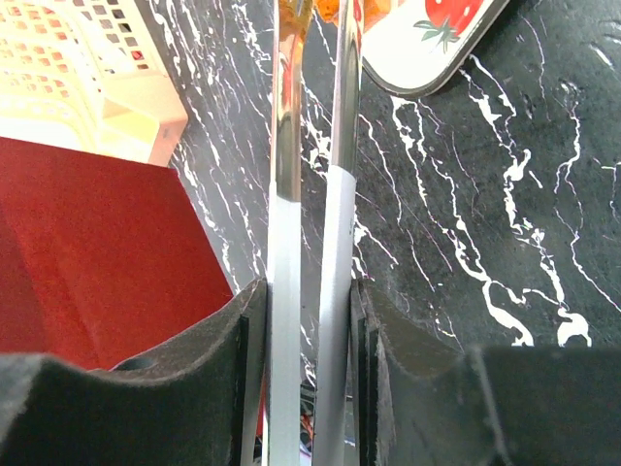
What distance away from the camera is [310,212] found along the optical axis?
16.92 inches

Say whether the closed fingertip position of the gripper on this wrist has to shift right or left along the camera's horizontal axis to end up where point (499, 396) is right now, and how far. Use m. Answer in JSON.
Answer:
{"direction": "right", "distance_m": 0.017}

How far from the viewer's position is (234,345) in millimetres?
94

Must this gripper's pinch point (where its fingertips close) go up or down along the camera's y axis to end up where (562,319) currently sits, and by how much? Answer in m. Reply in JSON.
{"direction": "down", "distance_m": 0.034}

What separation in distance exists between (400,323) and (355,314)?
29 mm

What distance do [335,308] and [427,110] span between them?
0.183 meters

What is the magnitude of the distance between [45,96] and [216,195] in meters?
0.404

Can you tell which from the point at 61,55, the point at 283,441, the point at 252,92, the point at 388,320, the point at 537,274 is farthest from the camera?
the point at 61,55

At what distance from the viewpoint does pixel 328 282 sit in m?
0.138

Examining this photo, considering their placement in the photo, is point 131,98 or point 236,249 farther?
point 236,249

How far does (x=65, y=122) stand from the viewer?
0.824m

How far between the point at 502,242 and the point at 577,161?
0.229 feet

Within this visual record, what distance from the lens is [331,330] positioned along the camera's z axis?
0.443 feet

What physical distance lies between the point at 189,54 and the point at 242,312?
485mm

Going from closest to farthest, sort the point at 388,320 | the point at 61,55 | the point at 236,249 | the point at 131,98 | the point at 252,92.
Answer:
the point at 388,320 → the point at 252,92 → the point at 131,98 → the point at 236,249 → the point at 61,55

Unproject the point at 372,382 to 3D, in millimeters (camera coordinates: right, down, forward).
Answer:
(14, 34, 95)

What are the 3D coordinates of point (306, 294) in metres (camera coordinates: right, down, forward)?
(-0.004, 0.072, 0.495)

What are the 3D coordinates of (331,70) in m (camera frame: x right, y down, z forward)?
(0.017, -0.127, 0.329)

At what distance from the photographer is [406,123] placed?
28.8 cm

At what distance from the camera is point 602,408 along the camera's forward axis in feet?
0.101

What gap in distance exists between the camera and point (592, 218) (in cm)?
21.1

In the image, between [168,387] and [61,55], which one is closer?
[168,387]

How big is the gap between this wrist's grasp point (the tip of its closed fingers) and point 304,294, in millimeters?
356

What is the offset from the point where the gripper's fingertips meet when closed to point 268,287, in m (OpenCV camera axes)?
(-0.014, -0.001, -0.011)

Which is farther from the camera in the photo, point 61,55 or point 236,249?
point 61,55

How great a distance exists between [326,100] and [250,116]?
13.2cm

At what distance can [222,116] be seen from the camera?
19.91 inches
